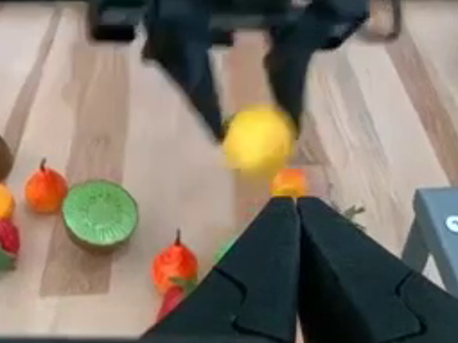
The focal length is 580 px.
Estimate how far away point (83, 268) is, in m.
0.399
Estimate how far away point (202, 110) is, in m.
0.341
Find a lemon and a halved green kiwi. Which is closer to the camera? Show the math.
Lemon: at (259, 140), depth ~ 32.6 cm
Halved green kiwi: at (97, 214), depth ~ 39.5 cm
Comparison: 32.6 < 39.5
Closer to the camera: lemon
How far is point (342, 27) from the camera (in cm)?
39.4
